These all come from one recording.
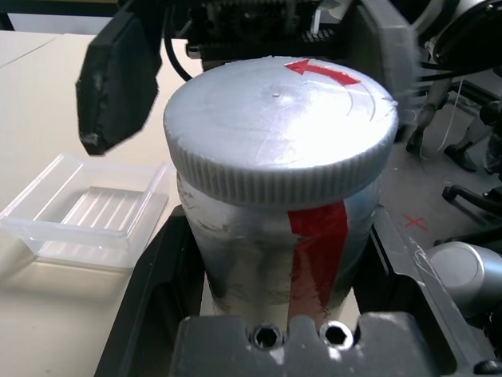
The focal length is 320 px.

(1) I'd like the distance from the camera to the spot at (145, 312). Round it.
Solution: ~3 inches.
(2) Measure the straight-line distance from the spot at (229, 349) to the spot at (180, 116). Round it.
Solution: ~2 inches.
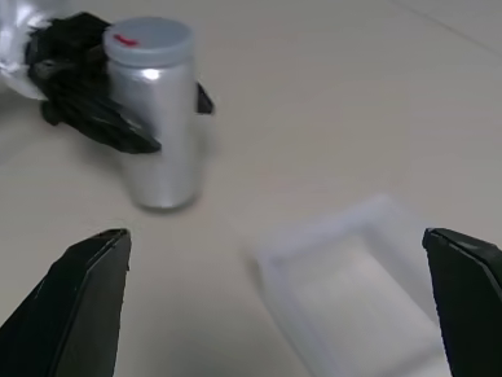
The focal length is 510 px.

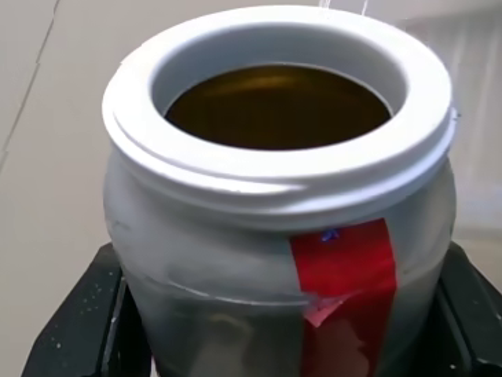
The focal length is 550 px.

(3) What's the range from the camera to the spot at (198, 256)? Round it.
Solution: ~3 inches.
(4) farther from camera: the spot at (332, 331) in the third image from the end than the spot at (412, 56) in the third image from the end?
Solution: No.
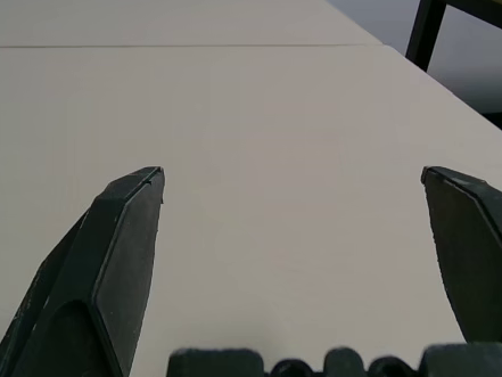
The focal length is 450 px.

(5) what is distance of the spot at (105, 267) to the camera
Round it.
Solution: ~3 inches.
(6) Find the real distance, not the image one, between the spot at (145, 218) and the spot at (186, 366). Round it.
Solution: ~2 inches.
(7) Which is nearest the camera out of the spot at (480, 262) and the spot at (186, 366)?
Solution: The spot at (186, 366).
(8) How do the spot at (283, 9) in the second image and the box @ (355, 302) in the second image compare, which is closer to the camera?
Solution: The box @ (355, 302) in the second image.
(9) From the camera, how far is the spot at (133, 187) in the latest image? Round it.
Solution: ~4 inches.
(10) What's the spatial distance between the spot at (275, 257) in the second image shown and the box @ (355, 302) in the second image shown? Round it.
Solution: ~2 inches.
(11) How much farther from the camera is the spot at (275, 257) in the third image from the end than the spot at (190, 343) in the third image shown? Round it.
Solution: 10 inches.
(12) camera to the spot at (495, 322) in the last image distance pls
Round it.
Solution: ~3 inches.
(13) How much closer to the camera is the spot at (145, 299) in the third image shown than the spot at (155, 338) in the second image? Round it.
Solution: 9 inches.
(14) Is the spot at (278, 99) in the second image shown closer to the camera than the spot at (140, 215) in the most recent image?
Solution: No.
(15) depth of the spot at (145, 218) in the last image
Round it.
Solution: ~4 inches.
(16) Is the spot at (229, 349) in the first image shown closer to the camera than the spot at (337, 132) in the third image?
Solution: Yes.
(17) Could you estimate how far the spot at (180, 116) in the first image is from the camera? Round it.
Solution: ~3 inches.
